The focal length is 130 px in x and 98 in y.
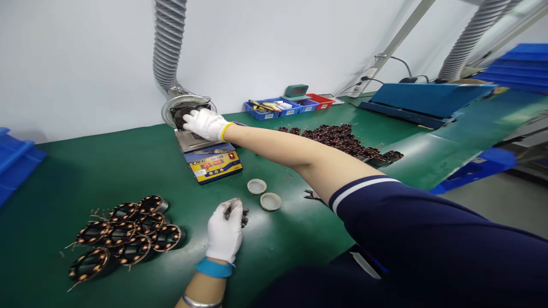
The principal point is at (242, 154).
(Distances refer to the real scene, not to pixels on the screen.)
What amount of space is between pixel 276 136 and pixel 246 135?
0.060 meters

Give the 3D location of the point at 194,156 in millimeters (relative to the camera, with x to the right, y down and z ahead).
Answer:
(-134, 8, 372)

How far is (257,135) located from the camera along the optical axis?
0.788ft

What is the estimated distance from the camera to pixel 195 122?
311mm

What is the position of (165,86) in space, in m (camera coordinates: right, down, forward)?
(-0.284, -0.332, 0.491)

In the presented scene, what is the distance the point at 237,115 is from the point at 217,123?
0.506 meters

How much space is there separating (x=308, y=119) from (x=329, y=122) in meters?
0.124

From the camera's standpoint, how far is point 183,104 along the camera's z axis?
40.5 cm

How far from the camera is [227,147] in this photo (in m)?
0.385

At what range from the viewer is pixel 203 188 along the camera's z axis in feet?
1.278

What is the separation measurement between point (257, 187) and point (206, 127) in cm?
24.7

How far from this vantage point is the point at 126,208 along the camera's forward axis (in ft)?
1.008

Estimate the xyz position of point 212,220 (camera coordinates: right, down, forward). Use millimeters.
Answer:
(-57, 168, 253)

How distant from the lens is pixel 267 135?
0.755 ft

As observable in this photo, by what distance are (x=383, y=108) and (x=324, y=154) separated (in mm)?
1009

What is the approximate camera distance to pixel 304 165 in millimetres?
202

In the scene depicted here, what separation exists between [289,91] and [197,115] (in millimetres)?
732

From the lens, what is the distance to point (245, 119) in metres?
0.712
